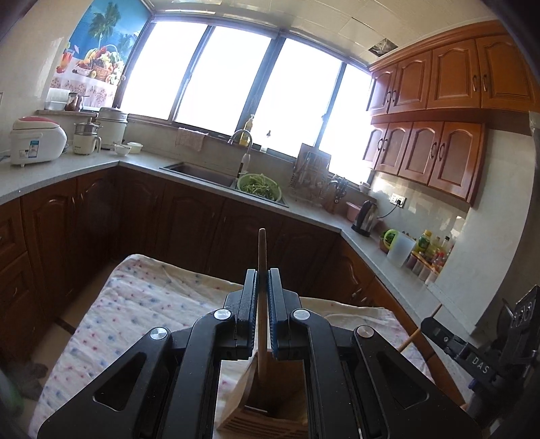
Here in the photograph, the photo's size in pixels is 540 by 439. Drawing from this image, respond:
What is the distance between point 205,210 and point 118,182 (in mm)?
592

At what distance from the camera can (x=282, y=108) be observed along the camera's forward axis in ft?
5.390

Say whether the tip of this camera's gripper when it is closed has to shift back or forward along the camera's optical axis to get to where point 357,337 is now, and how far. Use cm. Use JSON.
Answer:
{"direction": "back", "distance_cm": 7.0}

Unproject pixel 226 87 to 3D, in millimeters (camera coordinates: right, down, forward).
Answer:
(-296, -1197, 1567)

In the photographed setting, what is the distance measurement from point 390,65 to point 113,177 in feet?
7.311

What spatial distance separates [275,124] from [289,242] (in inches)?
42.04

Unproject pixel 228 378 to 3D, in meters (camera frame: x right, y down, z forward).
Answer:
(-0.048, 0.246, 0.256)

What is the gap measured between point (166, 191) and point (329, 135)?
4.839 ft

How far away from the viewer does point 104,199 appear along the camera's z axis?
990 millimetres

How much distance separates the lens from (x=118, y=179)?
104.8 centimetres

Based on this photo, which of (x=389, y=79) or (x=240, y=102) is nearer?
(x=389, y=79)

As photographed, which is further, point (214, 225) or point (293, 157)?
point (293, 157)

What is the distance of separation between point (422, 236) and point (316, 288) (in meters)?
0.783

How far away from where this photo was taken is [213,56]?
4.748 ft

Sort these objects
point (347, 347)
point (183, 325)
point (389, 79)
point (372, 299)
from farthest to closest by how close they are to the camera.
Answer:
point (389, 79) → point (372, 299) → point (183, 325) → point (347, 347)

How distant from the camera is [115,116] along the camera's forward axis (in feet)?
3.585

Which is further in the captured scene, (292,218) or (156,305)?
(292,218)

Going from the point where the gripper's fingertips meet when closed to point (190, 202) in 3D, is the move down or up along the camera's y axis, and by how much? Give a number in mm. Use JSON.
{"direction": "up", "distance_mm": 141}

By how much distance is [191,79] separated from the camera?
151.6 centimetres

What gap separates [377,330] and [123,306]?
2.058 feet

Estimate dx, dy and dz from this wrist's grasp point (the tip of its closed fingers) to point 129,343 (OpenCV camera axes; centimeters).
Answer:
(-20.8, 16.0, 11.1)

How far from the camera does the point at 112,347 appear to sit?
218 mm

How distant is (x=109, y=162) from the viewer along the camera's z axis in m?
0.913

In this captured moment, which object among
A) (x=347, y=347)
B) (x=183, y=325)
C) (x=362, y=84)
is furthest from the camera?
(x=362, y=84)

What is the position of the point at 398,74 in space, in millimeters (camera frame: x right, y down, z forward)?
(1048, -1112, 1009)

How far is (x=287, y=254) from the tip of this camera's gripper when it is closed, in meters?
1.155

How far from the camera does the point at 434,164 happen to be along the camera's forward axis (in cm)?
82.0
